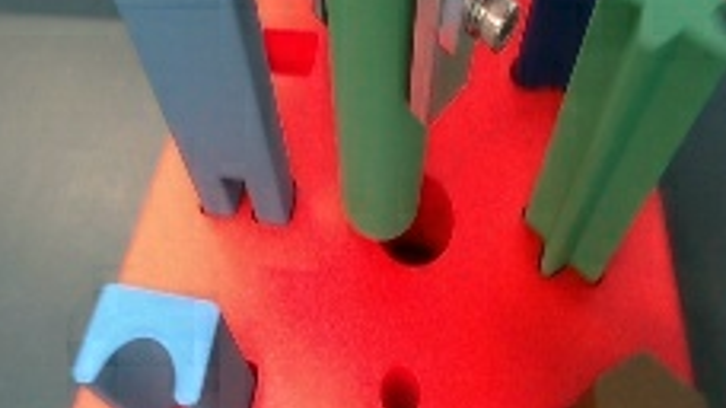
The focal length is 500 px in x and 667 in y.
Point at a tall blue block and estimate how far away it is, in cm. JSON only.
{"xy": [186, 7], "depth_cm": 14.6}
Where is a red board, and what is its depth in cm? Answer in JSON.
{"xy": [485, 352], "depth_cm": 19.2}
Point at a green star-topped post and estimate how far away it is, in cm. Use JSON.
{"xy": [660, 43], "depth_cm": 12.5}
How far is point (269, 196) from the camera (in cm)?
20.5
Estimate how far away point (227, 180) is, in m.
0.210
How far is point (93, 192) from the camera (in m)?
0.291
